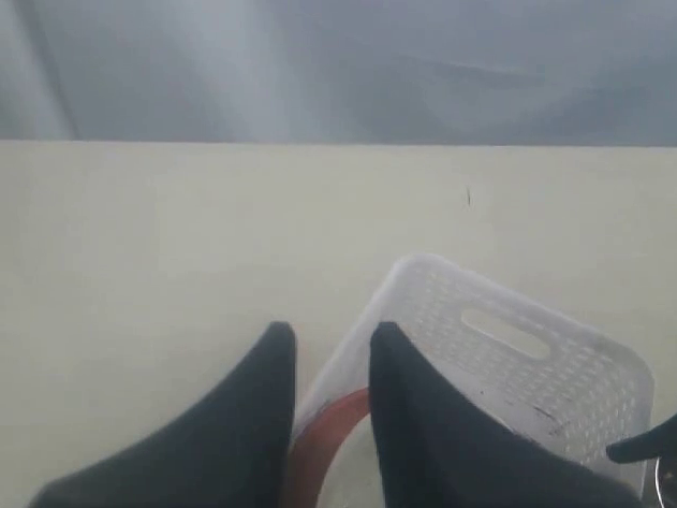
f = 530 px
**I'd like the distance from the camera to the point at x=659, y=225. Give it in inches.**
19.0 inches.

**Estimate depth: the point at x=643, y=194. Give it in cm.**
50.7 centimeters.

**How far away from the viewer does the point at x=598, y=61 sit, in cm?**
76.0 centimeters.

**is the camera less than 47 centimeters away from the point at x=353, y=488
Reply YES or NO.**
YES.

